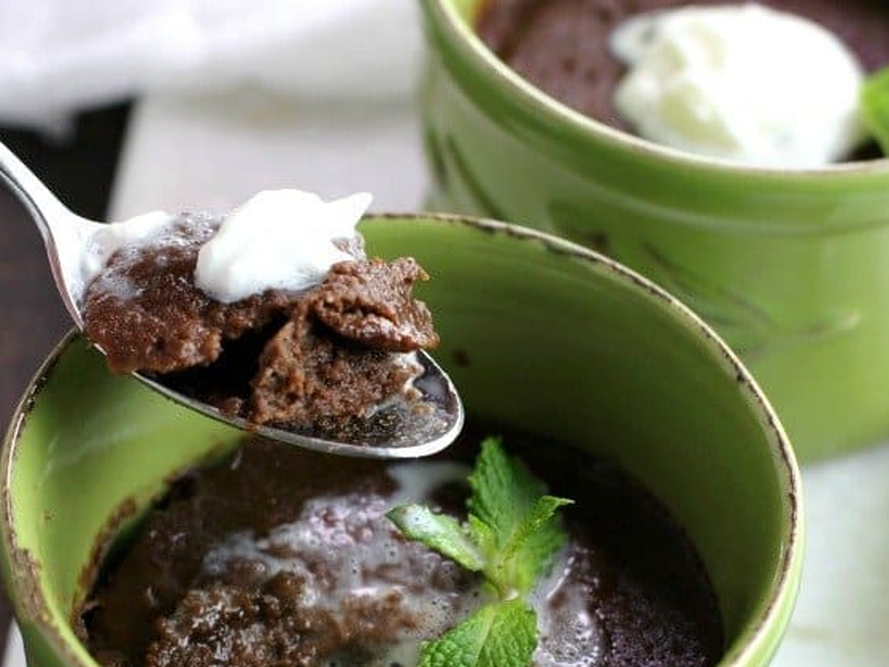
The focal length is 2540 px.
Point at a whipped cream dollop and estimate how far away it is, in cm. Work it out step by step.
Position in the image: (278, 243)
Edge pixels: (194, 278), (370, 202)
Apparent span = √((370 - 194)² + (278 - 202)²) = 192 px
Physical span ≈ 2.4 cm
Distance = focal length · physical span / apparent span = 2540 · 2.4 / 192 = 31.8 cm
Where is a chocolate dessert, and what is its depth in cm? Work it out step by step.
Position in the image: (357, 589)
Edge pixels: (86, 599), (715, 609)
Apparent span = √((715 - 86)² + (609 - 599)²) = 629 px
Physical span ≈ 8.6 cm
Distance = focal length · physical span / apparent span = 2540 · 8.6 / 629 = 34.7 cm
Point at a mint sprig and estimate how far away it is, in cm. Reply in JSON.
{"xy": [499, 626], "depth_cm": 33.0}
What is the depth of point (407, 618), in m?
0.344
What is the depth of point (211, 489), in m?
0.360
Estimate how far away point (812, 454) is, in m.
0.423
